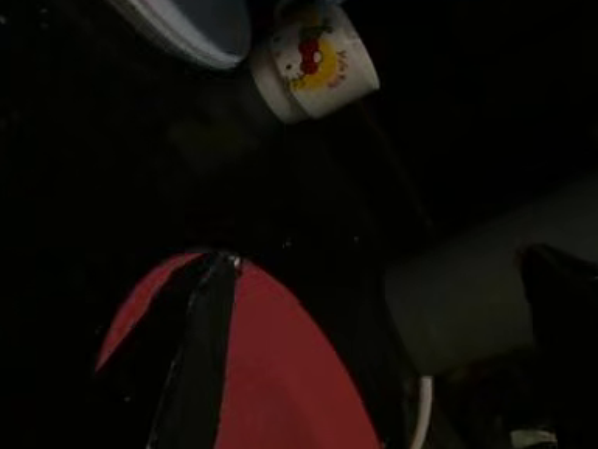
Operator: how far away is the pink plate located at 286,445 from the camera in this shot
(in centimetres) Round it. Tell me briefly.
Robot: Approximately 31 centimetres.
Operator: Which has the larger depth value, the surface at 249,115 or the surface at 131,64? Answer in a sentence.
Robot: I'd go with the surface at 249,115.
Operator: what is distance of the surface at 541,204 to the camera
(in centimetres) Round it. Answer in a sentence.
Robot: The camera is 55 centimetres from the surface at 541,204.
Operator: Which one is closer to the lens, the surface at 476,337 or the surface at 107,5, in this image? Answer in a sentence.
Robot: It's the surface at 107,5.
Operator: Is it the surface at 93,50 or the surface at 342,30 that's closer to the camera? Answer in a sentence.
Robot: Pretty sure it's the surface at 93,50.
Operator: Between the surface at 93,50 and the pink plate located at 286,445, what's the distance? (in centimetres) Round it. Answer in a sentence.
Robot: That's roughly 21 centimetres.
